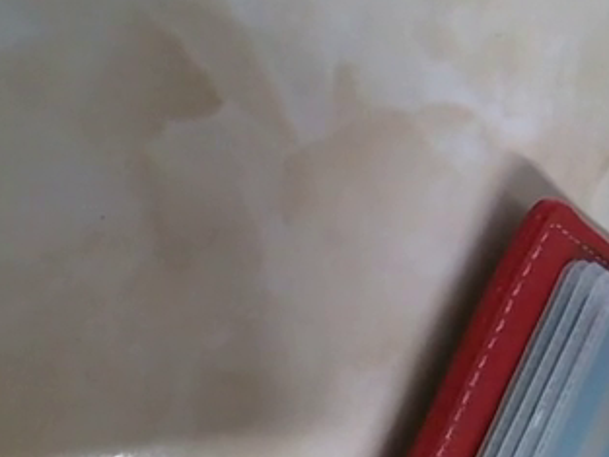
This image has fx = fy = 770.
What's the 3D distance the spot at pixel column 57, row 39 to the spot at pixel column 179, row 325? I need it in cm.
3.4 centimetres
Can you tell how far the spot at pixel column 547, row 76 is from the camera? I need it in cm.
11.8 centimetres
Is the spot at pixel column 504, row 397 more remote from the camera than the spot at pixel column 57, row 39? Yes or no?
yes
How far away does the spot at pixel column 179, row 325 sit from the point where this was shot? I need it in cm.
8.7 centimetres
